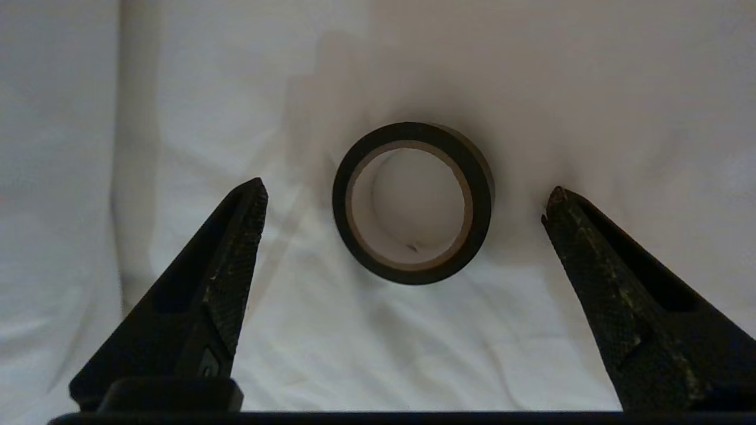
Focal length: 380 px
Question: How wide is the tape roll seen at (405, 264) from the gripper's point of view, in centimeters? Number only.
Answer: 5.6

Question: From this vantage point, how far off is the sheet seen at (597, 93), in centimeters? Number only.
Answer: 11.7

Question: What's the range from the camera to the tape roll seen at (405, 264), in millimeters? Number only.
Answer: 139

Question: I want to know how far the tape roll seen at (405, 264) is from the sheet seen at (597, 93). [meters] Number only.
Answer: 0.084

